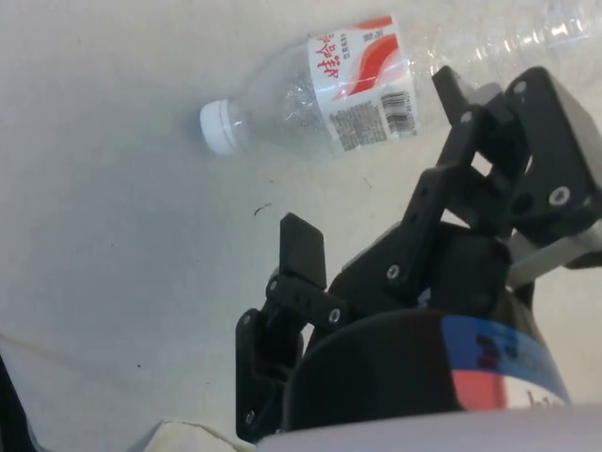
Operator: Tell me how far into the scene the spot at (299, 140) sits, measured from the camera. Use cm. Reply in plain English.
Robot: The camera sees the spot at (299, 140) at a depth of 31.6 cm.
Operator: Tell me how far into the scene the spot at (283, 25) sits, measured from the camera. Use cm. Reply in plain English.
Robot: The camera sees the spot at (283, 25) at a depth of 32.9 cm.
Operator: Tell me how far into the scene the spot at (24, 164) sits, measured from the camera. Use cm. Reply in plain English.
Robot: The camera sees the spot at (24, 164) at a depth of 38.7 cm.
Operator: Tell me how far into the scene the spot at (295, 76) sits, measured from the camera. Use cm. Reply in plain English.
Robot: The camera sees the spot at (295, 76) at a depth of 30.2 cm.
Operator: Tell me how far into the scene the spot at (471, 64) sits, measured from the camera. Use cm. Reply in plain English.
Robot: The camera sees the spot at (471, 64) at a depth of 28.0 cm.
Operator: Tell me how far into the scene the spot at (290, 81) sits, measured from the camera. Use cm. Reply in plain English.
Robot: The camera sees the spot at (290, 81) at a depth of 30.3 cm.
